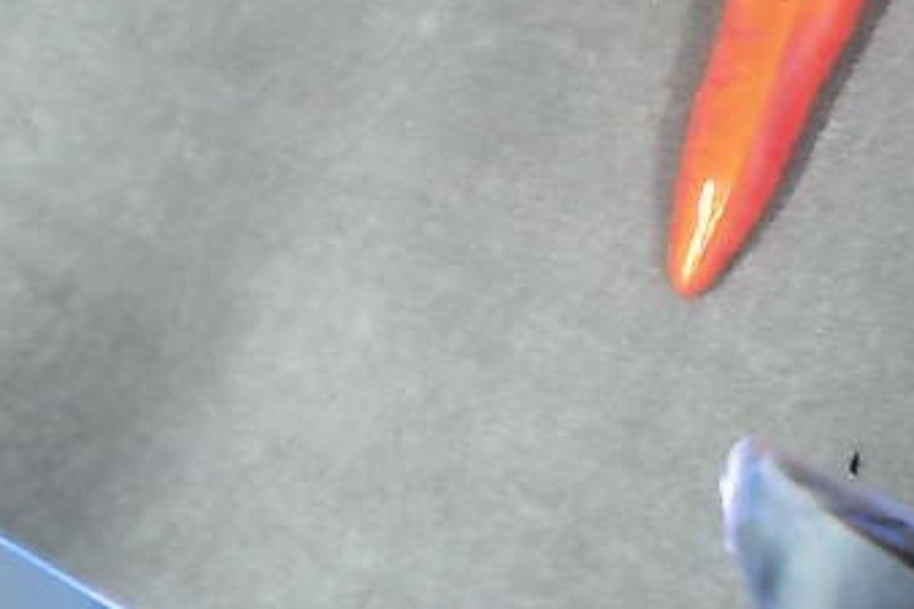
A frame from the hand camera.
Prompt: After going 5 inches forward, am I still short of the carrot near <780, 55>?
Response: Yes.

